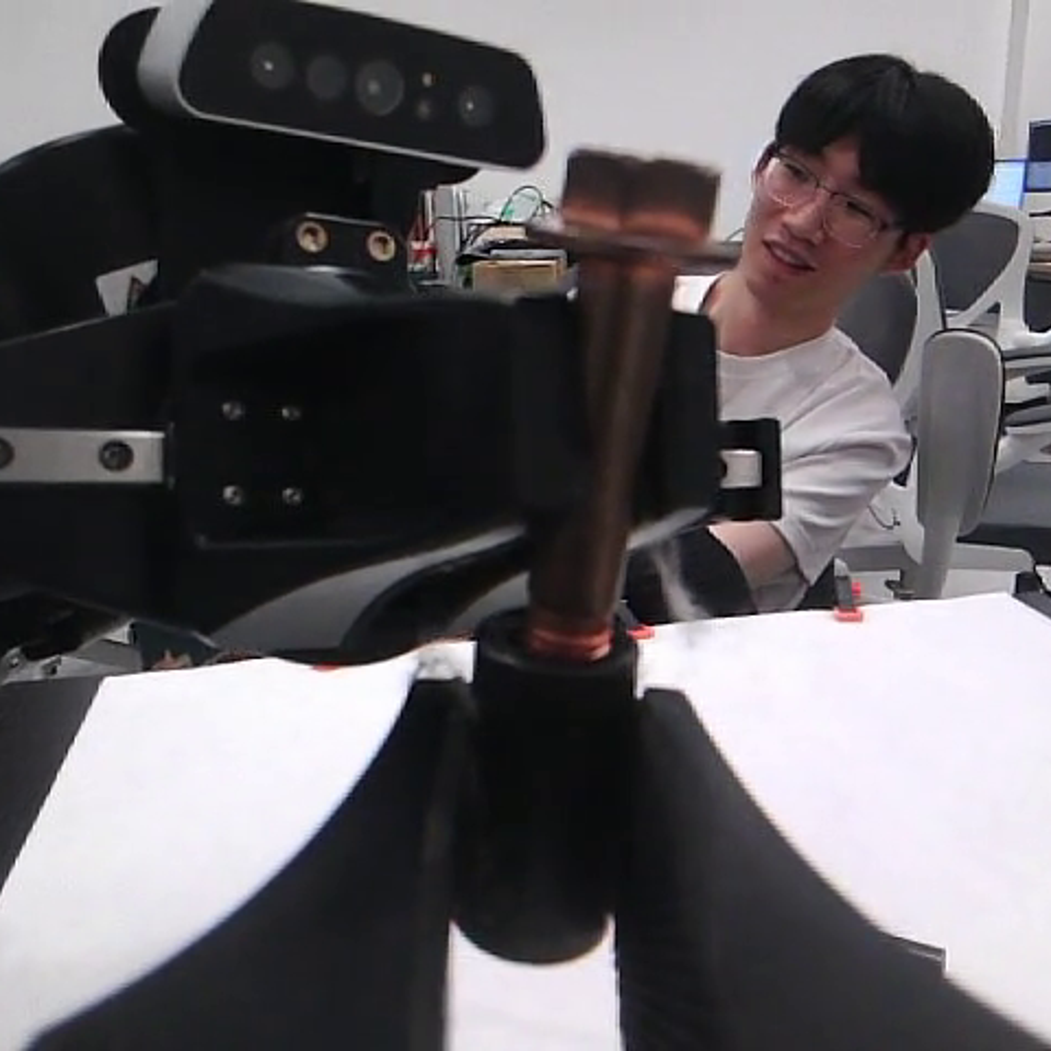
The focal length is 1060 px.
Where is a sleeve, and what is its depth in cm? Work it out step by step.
Position in the image: (841, 471)
Opposite edges: (802, 449), (869, 502)
Apparent span = √((869 - 802)² + (502 - 449)²) = 85 px
Actual span ≈ 7.5 cm
Distance from the camera = focal length · actual span / apparent span = 1060 · 7.5 / 85 = 93.5 cm
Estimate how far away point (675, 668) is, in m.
0.64
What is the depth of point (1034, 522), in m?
1.91
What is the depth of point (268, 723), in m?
0.58
